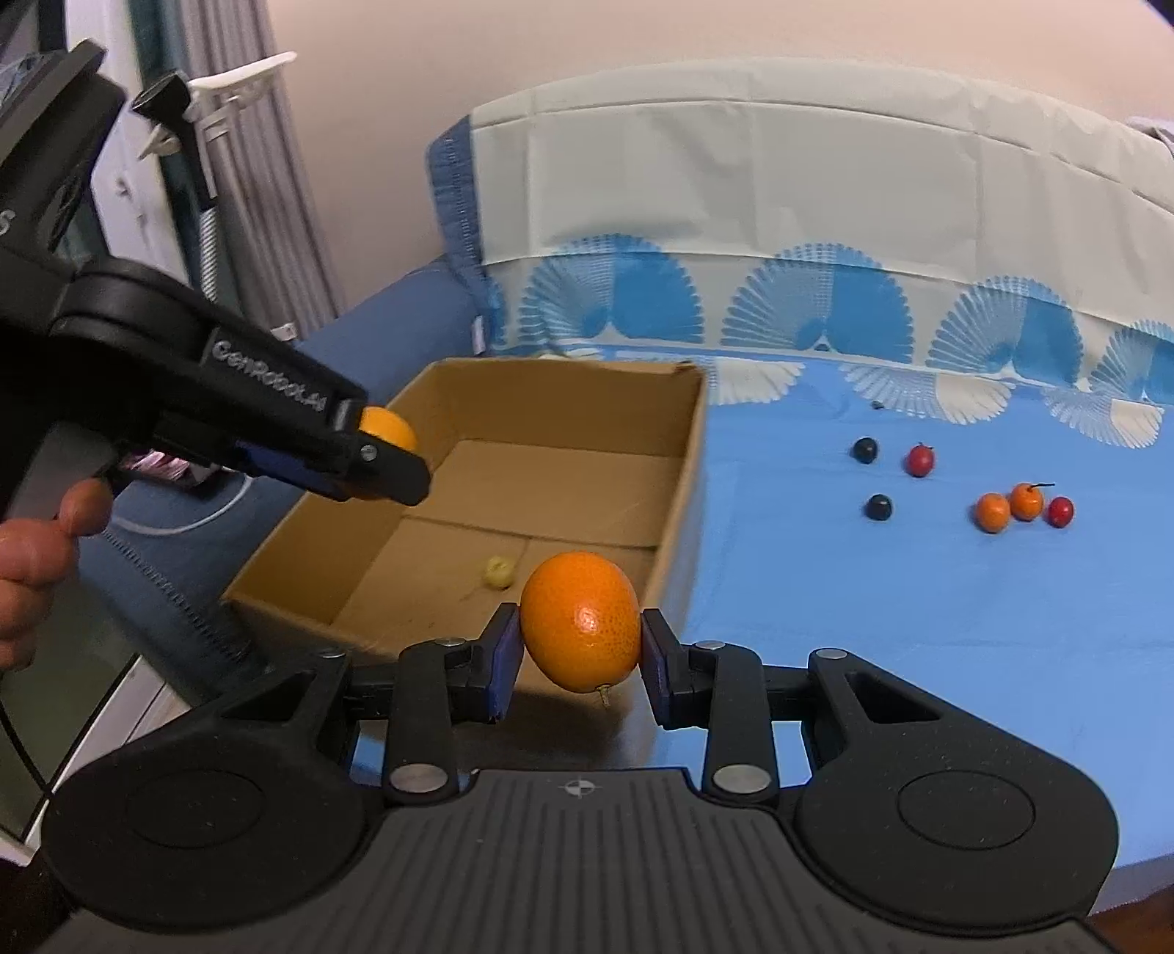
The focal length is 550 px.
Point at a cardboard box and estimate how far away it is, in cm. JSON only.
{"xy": [556, 455], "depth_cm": 56.1}
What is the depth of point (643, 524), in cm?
46.7
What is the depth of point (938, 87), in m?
0.452
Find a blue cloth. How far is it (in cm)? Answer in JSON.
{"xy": [165, 584], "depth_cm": 32.4}
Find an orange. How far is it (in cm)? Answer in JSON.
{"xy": [580, 607], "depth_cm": 12.4}
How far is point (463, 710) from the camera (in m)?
0.092
